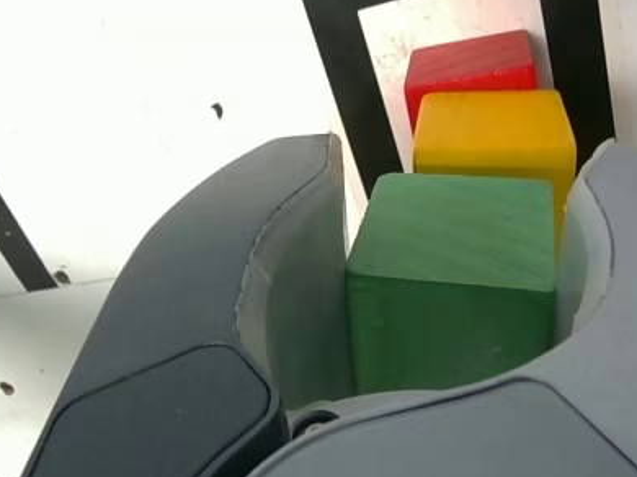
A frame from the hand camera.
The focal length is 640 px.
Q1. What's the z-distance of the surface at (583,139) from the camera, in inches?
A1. 9.1 inches.

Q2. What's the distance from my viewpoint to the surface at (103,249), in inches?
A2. 12.1 inches.

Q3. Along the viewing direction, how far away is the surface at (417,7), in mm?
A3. 218 millimetres.

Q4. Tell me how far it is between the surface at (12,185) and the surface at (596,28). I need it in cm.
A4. 25.8 centimetres.

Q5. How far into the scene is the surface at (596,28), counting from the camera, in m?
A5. 0.209 metres.

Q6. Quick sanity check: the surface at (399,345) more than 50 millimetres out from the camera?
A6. Yep.

